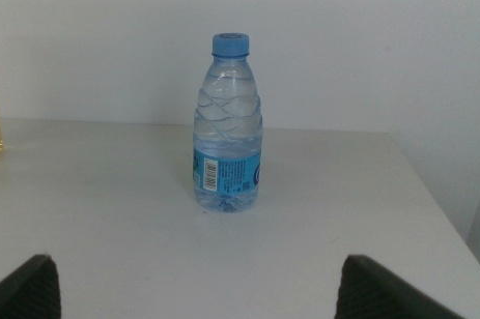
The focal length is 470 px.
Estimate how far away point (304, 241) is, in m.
0.407
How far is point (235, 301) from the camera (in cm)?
34.2
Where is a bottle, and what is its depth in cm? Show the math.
Position in the image: (228, 113)
Opposite edges: (227, 33), (227, 211)
Span in the image = 211 − 33 = 178 px
Real span ≈ 16.3 cm
Distance = focal length × real span / span in the image = 470 × 16.3 / 178 = 43.0 cm
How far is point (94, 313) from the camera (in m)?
0.335
